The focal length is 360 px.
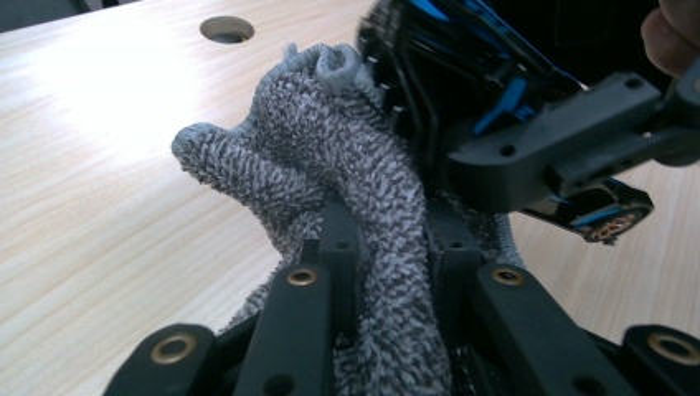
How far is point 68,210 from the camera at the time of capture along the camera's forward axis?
0.204 meters

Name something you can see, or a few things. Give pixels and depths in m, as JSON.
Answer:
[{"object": "grey knitted cloth", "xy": [331, 165], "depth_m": 0.094}]

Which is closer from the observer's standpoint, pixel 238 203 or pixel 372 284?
pixel 372 284

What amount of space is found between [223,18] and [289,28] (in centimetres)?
6.5

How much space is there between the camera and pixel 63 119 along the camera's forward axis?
0.242 meters

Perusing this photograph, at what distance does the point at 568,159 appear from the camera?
77 millimetres

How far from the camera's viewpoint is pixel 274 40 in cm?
34.1

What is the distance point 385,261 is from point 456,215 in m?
0.021

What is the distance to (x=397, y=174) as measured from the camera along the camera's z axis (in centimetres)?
8.7

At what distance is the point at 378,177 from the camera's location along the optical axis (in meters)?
0.087

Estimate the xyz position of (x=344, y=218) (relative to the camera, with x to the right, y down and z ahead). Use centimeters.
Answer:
(-0.2, 0.5, 8.9)

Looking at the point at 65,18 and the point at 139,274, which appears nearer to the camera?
the point at 139,274

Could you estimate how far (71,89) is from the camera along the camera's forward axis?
259mm

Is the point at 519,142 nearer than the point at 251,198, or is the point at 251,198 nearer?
the point at 519,142

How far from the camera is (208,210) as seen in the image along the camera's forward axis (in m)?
0.220

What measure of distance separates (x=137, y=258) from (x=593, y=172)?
0.209 m

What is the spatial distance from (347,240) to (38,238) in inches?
7.92

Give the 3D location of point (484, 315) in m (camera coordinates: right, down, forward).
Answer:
(0.024, 0.021, 0.064)
